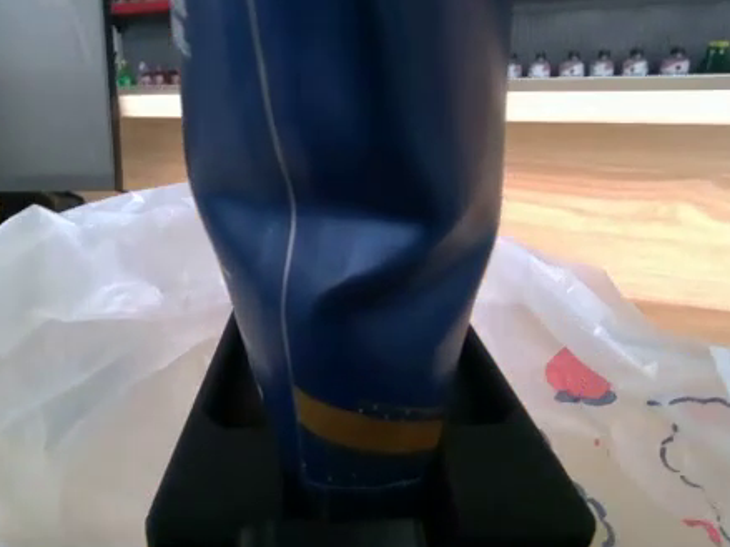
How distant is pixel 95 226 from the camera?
0.163 meters

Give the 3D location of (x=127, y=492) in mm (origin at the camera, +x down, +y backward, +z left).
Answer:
(96, -223, 104)

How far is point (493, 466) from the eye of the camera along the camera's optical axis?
0.243 ft

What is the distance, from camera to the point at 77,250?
0.160m

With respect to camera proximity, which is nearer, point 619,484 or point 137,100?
point 619,484

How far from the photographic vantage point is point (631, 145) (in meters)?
0.436

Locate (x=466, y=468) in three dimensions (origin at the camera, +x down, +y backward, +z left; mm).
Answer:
(26, -74, -13)

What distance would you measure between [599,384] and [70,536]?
0.729 feet

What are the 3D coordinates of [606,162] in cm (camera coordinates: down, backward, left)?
(-8.6, -44.5, -18.4)

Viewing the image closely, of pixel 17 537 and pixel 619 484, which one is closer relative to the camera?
pixel 17 537

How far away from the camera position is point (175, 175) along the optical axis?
55.1 cm

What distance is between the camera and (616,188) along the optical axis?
451 mm

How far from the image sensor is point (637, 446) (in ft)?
0.721

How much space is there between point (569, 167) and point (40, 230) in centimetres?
40.3

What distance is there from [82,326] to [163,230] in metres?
0.042

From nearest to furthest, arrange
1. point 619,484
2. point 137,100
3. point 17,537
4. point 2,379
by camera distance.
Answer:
point 2,379 → point 17,537 → point 619,484 → point 137,100

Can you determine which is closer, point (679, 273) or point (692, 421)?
point (692, 421)

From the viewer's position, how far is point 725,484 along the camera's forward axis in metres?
0.174

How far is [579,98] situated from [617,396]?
0.183m

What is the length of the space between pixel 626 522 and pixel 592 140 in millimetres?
298

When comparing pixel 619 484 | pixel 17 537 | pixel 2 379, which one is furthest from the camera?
pixel 619 484

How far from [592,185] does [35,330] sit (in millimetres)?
419

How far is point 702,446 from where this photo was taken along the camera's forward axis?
0.602ft
